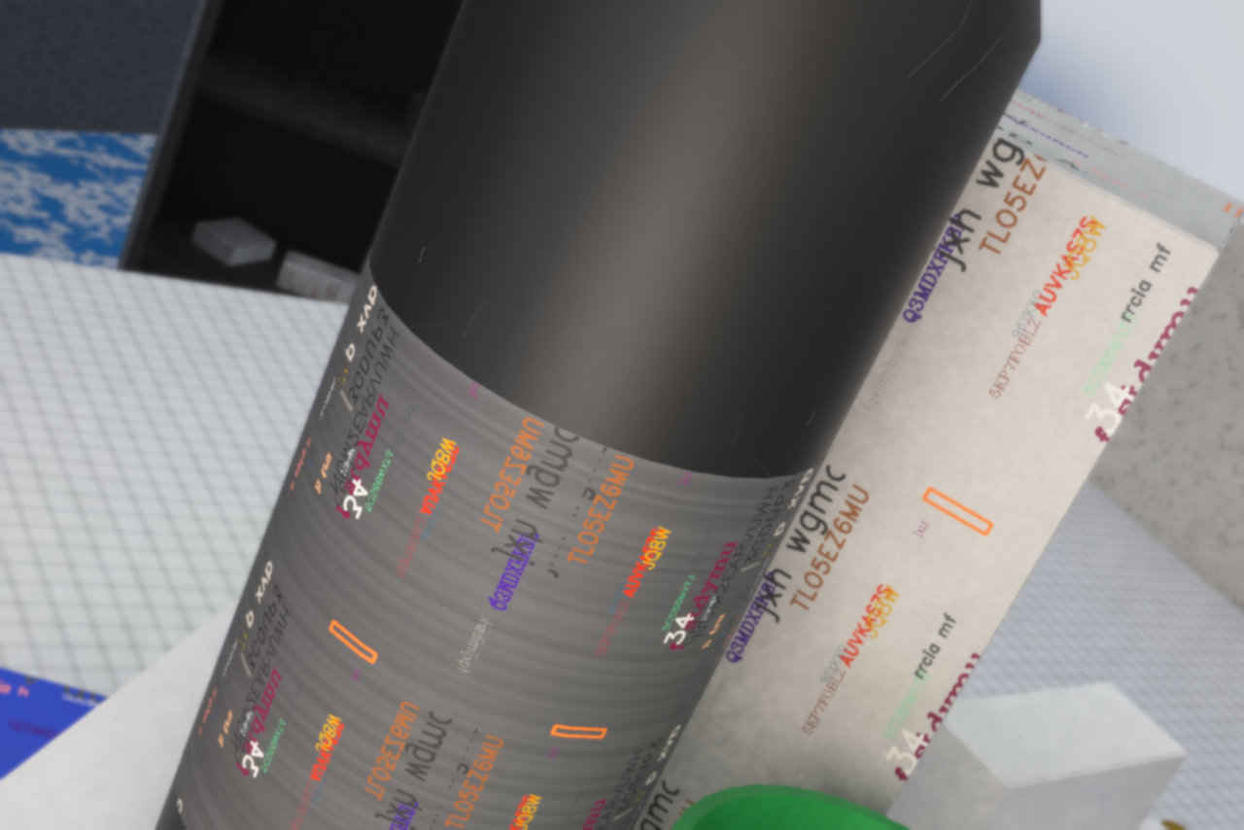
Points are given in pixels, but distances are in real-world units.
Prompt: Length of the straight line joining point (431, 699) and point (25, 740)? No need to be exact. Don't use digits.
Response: Four hundred fifty-nine millimetres.

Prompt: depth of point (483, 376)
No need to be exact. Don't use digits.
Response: Two hundred sixty-one millimetres.

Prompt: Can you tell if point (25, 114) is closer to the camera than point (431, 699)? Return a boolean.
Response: False

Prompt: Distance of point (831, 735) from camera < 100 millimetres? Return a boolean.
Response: False

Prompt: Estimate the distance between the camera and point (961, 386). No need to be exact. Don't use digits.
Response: Three hundred thirty-four millimetres.

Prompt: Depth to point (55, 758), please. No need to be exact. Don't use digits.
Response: Three hundred eighty millimetres.

